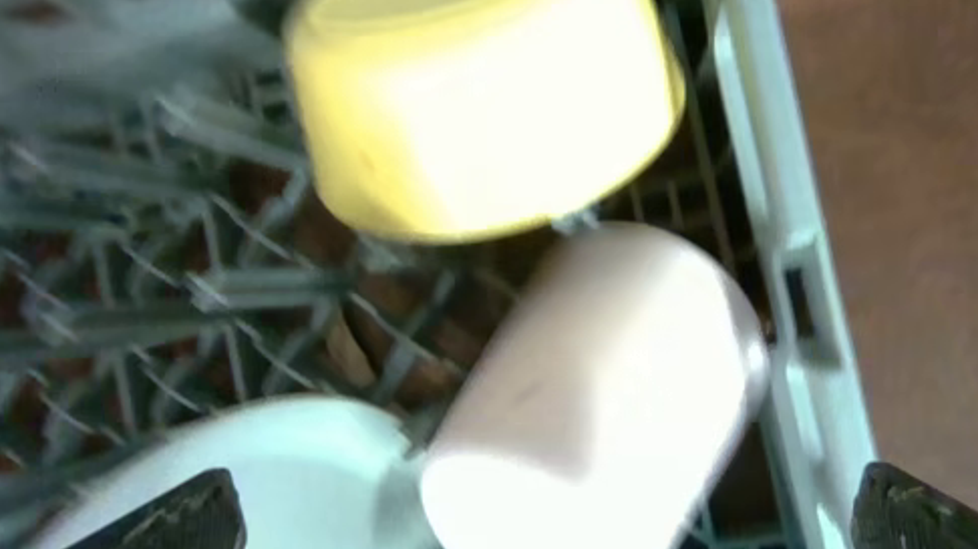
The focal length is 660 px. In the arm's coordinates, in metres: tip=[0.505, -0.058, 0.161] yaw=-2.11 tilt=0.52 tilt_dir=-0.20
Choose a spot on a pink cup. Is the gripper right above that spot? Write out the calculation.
Pink cup: pixel (592, 409)
Where the gripper would land: (588, 437)
Gap right in the image ≈ 0.001 m
Gap up in the image ≈ 0.005 m
Image right, in the arm's axes = (cos(yaw), sin(yaw)) = (cos(-2.11), sin(-2.11)) = (-0.513, -0.858)
Image up, in the arm's axes = (-sin(yaw), cos(yaw)) = (0.858, -0.513)
Move = gap right × image right + gap up × image up = 0.001 × (-0.513, -0.858) + 0.005 × (0.858, -0.513) = (0.004, -0.003) m
Goal = tip + move = (0.505, -0.058) + (0.004, -0.003) = (0.509, -0.061) m
Distance to move = √(0.004² + (-0.003)²) = 0.005 m
Lined up (within 0.02 m)? 0.005 < 0.02, so yes
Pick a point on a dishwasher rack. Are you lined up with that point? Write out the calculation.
Dishwasher rack: pixel (773, 210)
Where the gripper would land: (588, 437)
Gap right in the image ≈ 0.041 m
Gap up in the image ≈ 0.050 m
Image right, in the arm's axes = (cos(yaw), sin(yaw)) = (cos(-2.11), sin(-2.11)) = (-0.513, -0.858)
Image up, in the arm's axes = (-sin(yaw), cos(yaw)) = (0.858, -0.513)
Move = gap right × image right + gap up × image up = 0.041 × (-0.513, -0.858) + 0.050 × (0.858, -0.513) = (0.022, -0.061) m
Goal = tip + move = (0.505, -0.058) + (0.022, -0.061) = (0.527, -0.119) m
Distance to move = √(0.022² + (-0.061)²) = 0.065 m
Lined up (within 0.02 m)? 0.065 ≥ 0.02, so no
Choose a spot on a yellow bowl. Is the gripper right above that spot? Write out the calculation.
Yellow bowl: pixel (481, 71)
Where the gripper would land: (588, 437)
Gap right in the image ≈ -0.024 m
Gap up in the image ≈ 0.079 m
Image right, in the arm's axes = (cos(yaw), sin(yaw)) = (cos(-2.11), sin(-2.11)) = (-0.513, -0.858)
Image up, in the arm's axes = (-sin(yaw), cos(yaw)) = (0.858, -0.513)
Move = gap right × image right + gap up × image up = -0.024 × (-0.513, -0.858) + 0.079 × (0.858, -0.513) = (0.080, -0.020) m
Goal = tip + move = (0.505, -0.058) + (0.080, -0.020) = (0.585, -0.078) m
Distance to move = √(0.080² + (-0.020)²) = 0.082 m
Lined up (within 0.02 m)? 0.082 ≥ 0.02, so no
